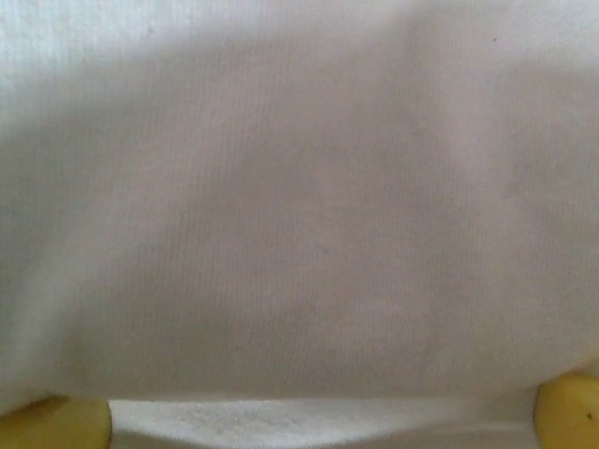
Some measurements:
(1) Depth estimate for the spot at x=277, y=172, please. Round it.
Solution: 7 centimeters.
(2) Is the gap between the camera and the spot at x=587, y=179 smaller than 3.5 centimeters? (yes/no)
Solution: No.
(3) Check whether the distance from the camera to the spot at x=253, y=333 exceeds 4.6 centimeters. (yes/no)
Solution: Yes.
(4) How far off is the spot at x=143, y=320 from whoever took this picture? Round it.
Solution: 7 centimeters.
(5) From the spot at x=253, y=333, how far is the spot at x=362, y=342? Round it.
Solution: 2 centimeters.
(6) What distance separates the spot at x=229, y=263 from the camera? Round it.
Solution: 7 centimeters.
